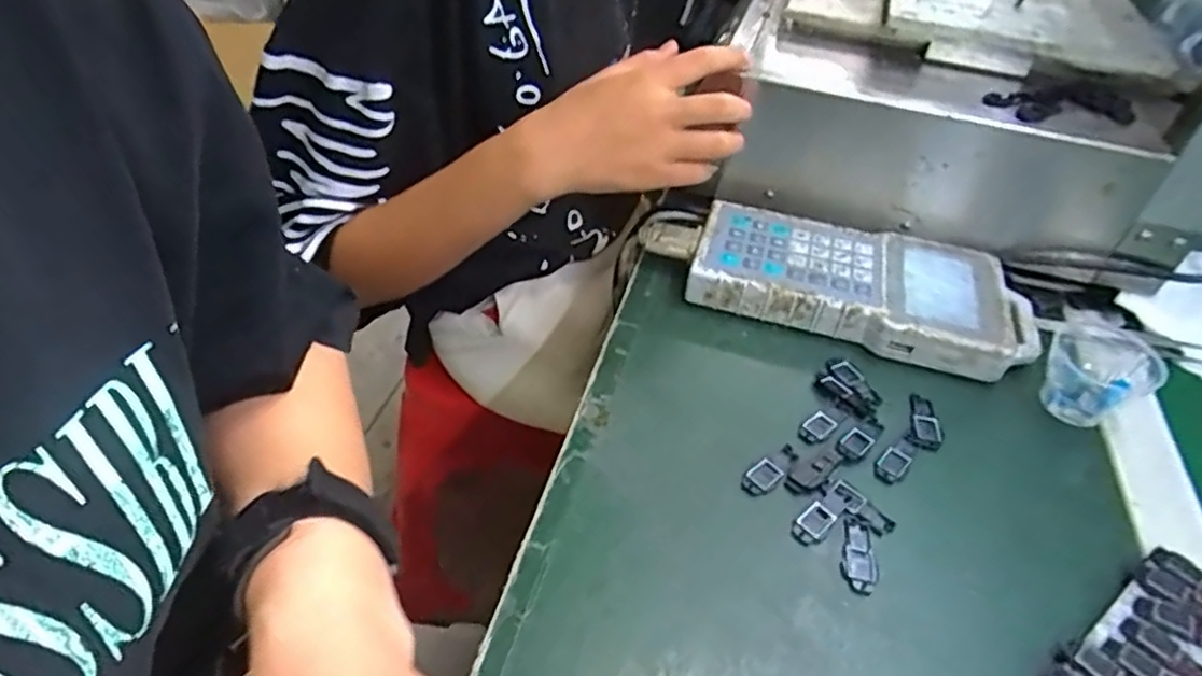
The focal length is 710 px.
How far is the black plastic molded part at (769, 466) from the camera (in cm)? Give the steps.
Edge pixels: (743, 490), (797, 453)
Actual size: about 3.5 cm
Size in pixels = sqrt((797 - 743)^2 + (490 - 453)^2) = 65 px
Depth = focal length * actual size / size in pixels = 710 * 3.5 / 65 = 38.2 cm
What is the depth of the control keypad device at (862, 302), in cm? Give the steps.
Edge pixels: (694, 250), (1038, 333)
Actual size: about 24.3 cm
Size in pixels = sqrt((1038 - 694)^2 + (333 - 250)^2) = 354 px
Depth = focal length * actual size / size in pixels = 710 * 24.3 / 354 = 48.7 cm
